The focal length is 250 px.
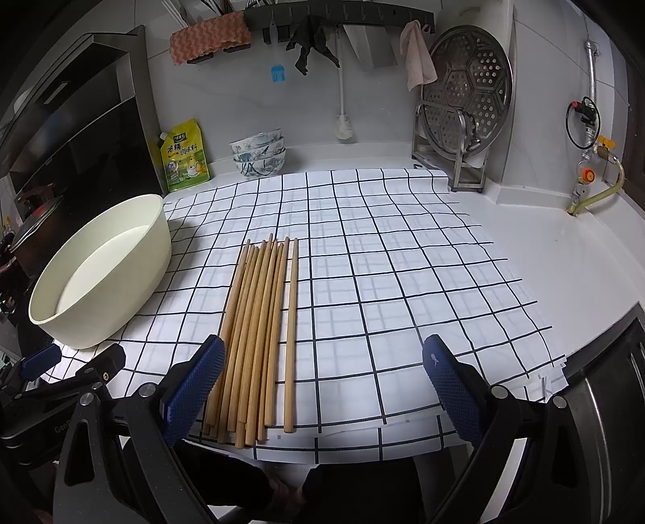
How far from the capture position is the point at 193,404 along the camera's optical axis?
75 millimetres

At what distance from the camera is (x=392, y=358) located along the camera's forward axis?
0.20 meters

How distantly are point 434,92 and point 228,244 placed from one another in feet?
1.79

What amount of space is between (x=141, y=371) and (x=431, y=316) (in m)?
0.30

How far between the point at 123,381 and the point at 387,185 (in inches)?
19.40

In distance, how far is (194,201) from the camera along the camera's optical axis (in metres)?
0.45

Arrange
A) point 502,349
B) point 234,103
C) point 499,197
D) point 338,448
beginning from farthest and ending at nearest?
point 234,103 > point 499,197 > point 502,349 > point 338,448

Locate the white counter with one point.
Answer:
(564, 262)

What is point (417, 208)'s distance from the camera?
37.3 centimetres

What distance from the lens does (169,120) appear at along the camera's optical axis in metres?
0.46

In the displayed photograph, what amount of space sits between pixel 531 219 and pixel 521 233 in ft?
0.29

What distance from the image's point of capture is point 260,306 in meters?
0.24

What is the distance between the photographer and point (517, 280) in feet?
0.80

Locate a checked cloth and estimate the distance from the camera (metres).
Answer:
(403, 282), 0.260 metres

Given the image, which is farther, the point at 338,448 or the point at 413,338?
the point at 413,338

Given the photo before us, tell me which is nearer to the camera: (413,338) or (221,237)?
(413,338)

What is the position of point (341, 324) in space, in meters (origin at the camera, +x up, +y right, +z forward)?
(-0.046, 0.016, 0.228)

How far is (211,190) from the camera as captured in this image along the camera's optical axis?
45.5 centimetres

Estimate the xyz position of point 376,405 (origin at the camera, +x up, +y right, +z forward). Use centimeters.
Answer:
(-9.9, 4.0, 16.6)
